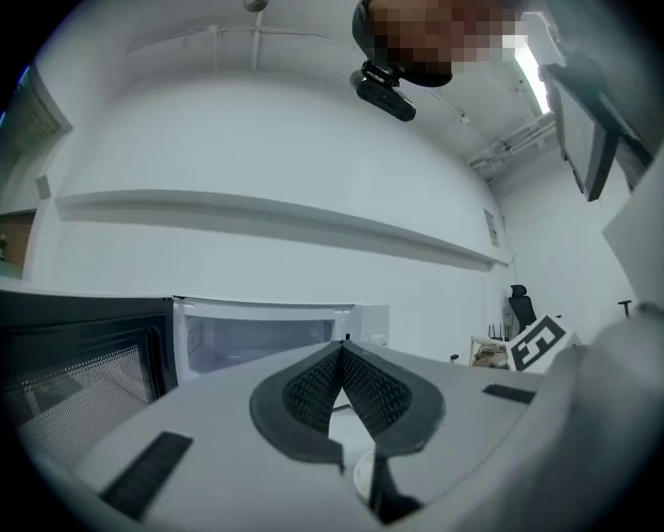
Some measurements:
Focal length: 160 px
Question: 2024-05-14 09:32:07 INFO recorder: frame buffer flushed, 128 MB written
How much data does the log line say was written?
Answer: The log line says 128 MB was written.

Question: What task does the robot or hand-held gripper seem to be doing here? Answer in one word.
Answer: Manipulation

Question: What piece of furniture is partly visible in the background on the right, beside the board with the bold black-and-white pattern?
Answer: A black office chair

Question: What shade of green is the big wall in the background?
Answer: It's not green; it's white

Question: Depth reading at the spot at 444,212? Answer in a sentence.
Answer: The spot at 444,212 sits about 119.9 centimeters away.

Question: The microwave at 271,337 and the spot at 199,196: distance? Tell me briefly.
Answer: Estimated: 79.8 centimeters.

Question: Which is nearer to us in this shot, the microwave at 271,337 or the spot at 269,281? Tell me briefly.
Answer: the microwave at 271,337

